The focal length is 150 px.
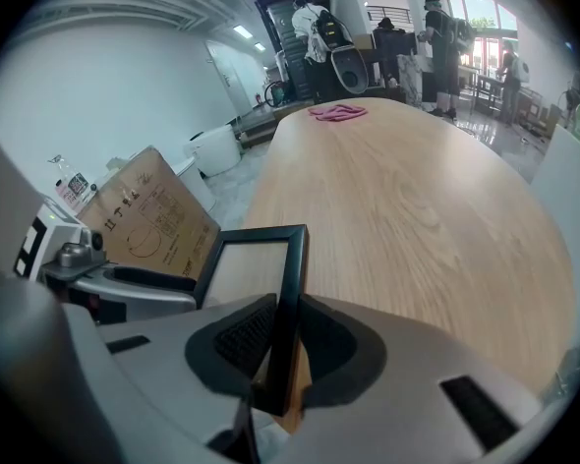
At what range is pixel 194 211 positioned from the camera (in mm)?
715

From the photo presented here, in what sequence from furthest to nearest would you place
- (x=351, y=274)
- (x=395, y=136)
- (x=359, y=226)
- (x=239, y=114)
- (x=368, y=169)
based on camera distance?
(x=239, y=114)
(x=395, y=136)
(x=368, y=169)
(x=359, y=226)
(x=351, y=274)

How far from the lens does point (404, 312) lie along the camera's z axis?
3.35 inches

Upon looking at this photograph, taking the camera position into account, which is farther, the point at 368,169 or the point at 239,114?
the point at 239,114

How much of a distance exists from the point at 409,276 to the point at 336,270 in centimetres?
6.0

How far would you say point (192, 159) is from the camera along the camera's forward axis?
0.90 m

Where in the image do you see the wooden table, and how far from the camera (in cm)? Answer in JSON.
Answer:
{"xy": [416, 202], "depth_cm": 13.1}

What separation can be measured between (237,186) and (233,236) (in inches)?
48.56

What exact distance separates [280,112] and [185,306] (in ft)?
8.38

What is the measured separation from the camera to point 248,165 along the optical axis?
4.752 feet

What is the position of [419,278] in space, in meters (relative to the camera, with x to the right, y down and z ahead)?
(0.102, 0.038, 0.093)

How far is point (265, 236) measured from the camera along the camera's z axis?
0.14 meters

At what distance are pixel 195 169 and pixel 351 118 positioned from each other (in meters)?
1.08

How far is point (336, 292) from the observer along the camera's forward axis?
0.11 m

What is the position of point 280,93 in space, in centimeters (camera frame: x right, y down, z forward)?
(-16.2, -249.6, 205.6)

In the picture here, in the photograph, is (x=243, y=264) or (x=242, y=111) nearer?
(x=243, y=264)

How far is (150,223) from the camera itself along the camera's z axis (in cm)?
47.0

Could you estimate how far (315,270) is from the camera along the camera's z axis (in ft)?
0.42
